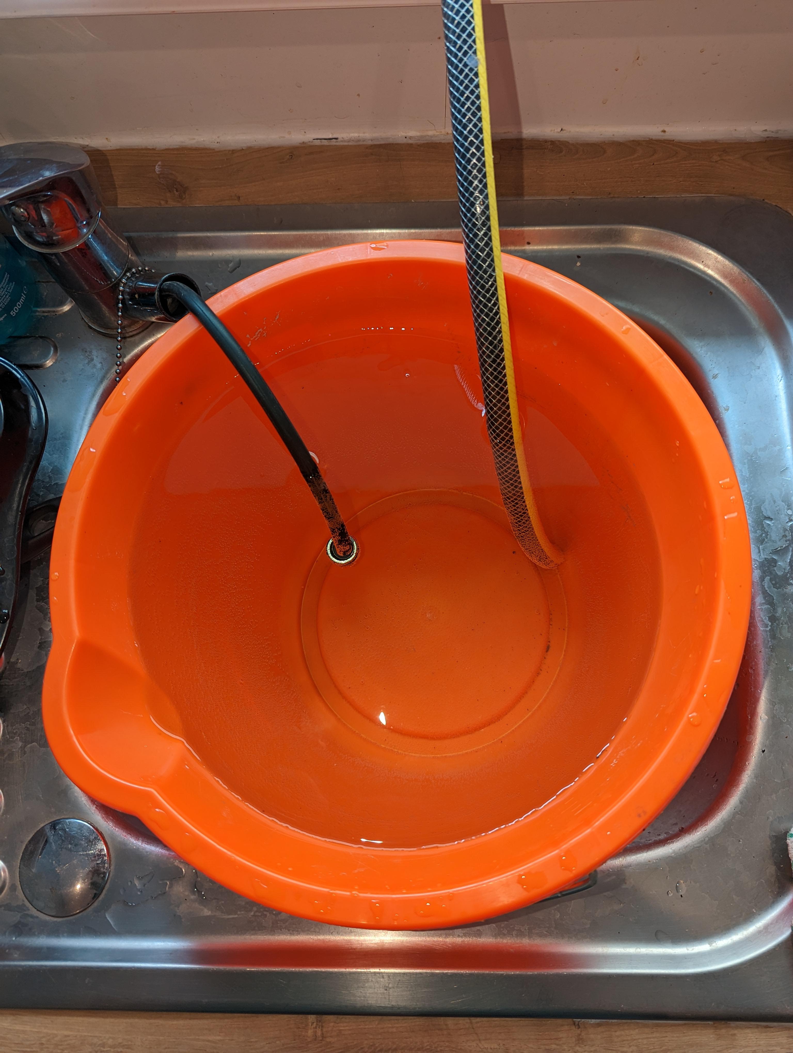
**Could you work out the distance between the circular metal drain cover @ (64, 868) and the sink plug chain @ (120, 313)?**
34.2 cm

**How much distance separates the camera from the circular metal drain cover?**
46.5 cm

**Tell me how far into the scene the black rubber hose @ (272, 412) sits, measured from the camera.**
39.5 cm

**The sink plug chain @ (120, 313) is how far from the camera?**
51.3 cm

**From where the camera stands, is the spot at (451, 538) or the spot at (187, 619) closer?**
the spot at (187, 619)

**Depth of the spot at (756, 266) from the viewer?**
51.4 cm

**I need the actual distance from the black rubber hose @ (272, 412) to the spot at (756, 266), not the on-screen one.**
33.7 cm

